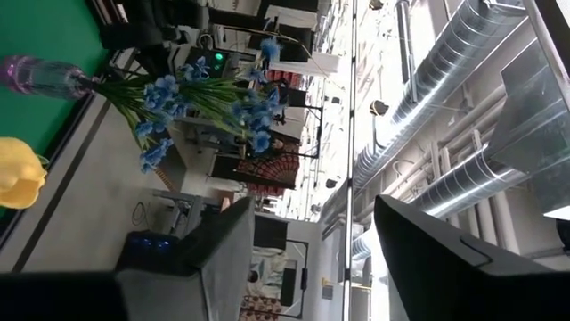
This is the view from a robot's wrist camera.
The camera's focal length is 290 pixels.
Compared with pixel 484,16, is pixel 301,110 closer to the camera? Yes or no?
No

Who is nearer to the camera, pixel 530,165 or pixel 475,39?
pixel 530,165

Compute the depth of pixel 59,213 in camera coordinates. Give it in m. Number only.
1.8

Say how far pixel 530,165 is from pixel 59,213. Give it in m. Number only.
2.7

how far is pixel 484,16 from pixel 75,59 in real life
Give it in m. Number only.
2.9

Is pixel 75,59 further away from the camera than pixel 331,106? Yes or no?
No

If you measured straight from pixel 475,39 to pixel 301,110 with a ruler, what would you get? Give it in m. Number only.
2.7

